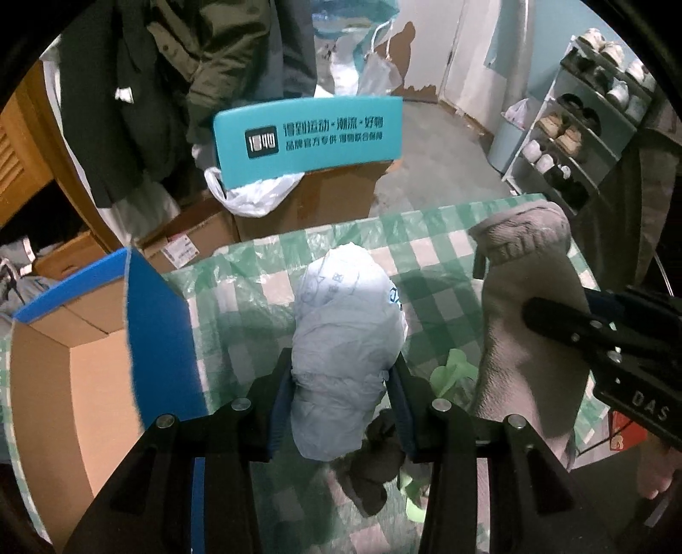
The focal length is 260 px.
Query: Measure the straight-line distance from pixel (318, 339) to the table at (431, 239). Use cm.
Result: 25.5 cm
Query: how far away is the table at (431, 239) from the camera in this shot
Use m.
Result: 0.306 m
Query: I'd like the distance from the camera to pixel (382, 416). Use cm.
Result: 19.9 cm
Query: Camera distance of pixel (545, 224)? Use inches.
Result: 4.3 in
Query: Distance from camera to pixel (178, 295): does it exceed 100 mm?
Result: yes
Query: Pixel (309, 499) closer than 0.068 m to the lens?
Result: no
